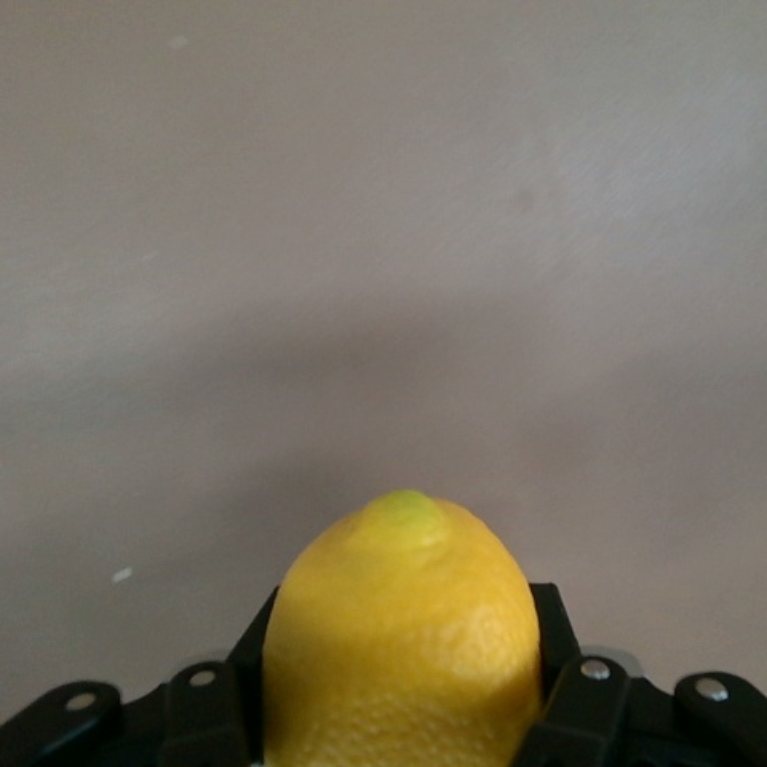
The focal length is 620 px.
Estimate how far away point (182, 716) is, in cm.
10.0
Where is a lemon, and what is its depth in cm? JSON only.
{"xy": [405, 646], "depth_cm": 10.6}
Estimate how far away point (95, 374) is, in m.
0.24
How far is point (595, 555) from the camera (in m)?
0.26
